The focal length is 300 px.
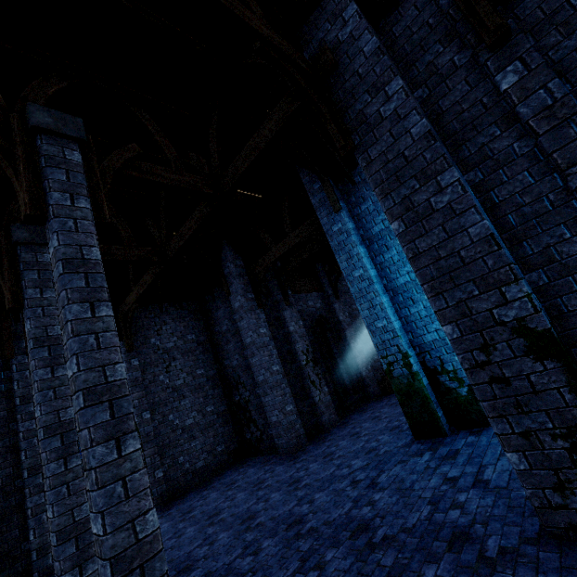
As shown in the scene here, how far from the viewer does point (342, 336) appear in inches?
601

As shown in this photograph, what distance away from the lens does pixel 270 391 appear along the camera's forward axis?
1071cm

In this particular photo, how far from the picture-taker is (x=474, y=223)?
3.51 meters

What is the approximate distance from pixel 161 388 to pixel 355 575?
374 inches

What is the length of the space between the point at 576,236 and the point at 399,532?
4422mm

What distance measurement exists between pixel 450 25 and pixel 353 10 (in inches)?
55.4

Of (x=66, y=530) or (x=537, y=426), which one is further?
(x=66, y=530)

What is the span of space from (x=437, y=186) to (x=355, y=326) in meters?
13.4

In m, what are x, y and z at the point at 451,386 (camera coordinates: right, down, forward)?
(3.83, 2.30, 6.94)

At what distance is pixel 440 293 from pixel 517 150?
6.37ft

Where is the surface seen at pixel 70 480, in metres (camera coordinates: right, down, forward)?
(-3.73, 3.29, 5.07)

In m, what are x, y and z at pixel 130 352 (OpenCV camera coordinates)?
(-5.86, 2.41, 11.04)

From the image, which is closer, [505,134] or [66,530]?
[505,134]

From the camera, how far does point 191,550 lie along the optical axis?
596 centimetres

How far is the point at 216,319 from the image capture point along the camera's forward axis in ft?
43.7

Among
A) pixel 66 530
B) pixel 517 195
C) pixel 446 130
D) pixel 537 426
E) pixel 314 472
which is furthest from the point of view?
pixel 314 472

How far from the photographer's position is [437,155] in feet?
12.3

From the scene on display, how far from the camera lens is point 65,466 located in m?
5.12

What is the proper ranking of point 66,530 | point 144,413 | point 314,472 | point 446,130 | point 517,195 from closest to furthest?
1. point 517,195
2. point 446,130
3. point 66,530
4. point 314,472
5. point 144,413

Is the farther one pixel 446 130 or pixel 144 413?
pixel 144 413

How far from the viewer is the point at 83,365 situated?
11.0 ft

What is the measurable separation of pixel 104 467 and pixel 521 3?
7034 mm

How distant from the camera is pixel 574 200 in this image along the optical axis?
3285mm
